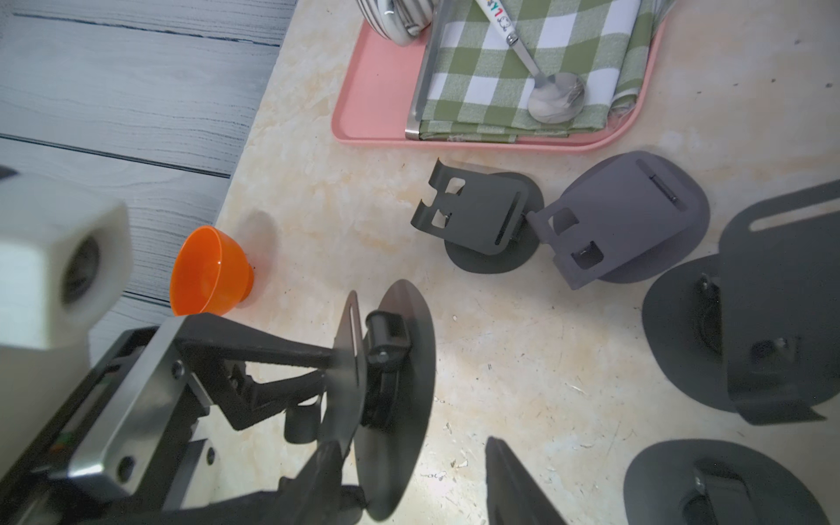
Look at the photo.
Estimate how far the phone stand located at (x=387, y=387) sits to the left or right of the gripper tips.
Compared with the fingertips, the phone stand located at (x=387, y=387) sits off to the side by 11 millimeters to the left.
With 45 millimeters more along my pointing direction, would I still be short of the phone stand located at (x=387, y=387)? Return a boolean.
false
